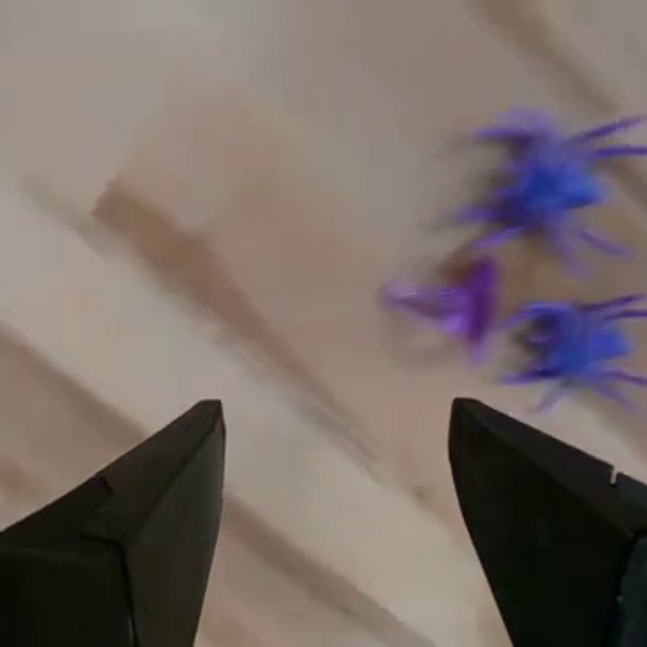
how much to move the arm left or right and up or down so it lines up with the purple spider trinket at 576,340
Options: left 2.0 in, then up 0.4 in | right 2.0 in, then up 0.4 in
right 2.0 in, then up 0.4 in

